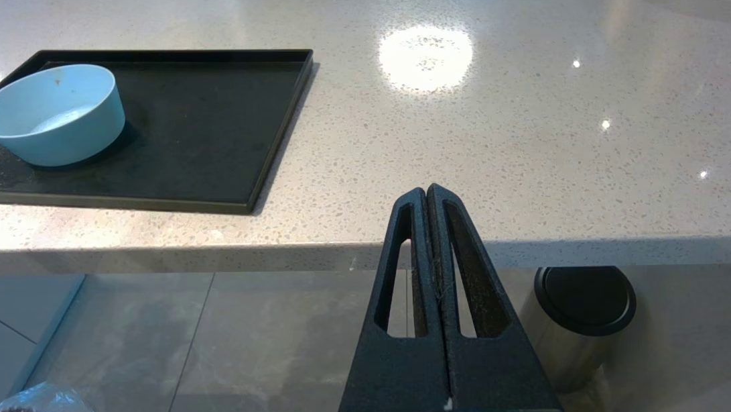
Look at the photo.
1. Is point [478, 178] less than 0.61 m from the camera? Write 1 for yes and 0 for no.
1
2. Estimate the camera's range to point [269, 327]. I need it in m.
1.116
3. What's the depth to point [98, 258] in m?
0.345
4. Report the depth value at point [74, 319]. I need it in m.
1.183
